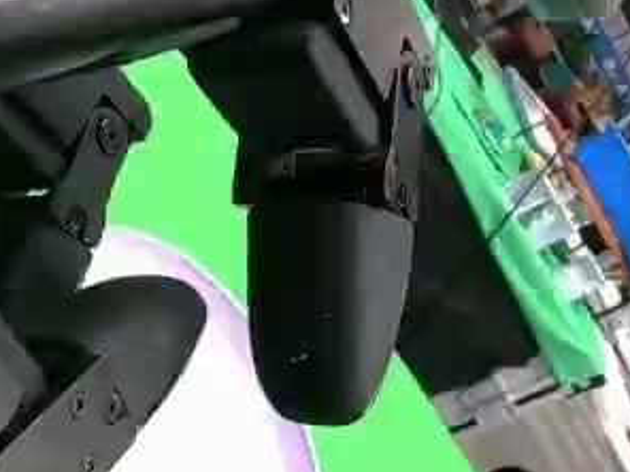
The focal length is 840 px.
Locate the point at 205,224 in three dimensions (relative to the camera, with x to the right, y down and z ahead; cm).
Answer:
(-6.9, -0.8, 53.2)

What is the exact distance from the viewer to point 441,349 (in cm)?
120.3

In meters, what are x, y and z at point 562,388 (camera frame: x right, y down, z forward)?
(0.346, 0.213, 1.175)

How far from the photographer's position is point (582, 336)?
1.16 metres

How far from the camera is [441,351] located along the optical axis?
3.951 feet

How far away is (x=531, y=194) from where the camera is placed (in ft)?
3.82

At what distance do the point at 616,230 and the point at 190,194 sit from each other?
84.9 cm

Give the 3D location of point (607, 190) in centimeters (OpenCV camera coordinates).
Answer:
(42.0, -6.6, 120.7)

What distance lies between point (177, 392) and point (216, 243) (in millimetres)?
147

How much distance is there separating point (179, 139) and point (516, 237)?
670 millimetres

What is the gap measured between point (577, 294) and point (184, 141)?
2.613 ft

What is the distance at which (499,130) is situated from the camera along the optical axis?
1322 mm

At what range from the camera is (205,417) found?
0.41 m

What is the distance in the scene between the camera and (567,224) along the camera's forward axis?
1.15 metres

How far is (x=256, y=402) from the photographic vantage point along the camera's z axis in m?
0.44

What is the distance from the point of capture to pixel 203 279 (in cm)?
43.1
